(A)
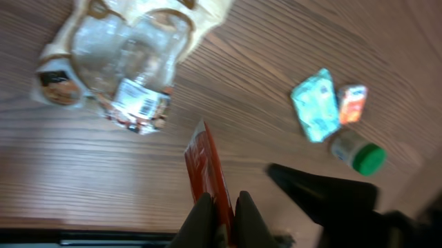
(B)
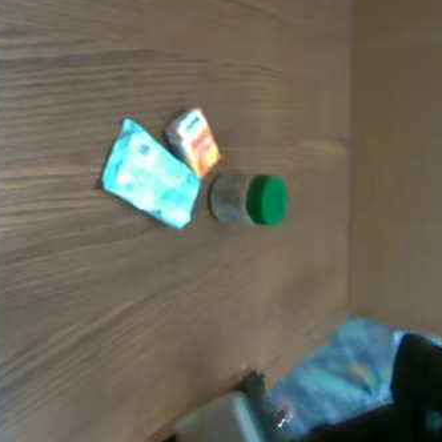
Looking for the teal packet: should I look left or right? left
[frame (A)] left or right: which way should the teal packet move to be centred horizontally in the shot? left
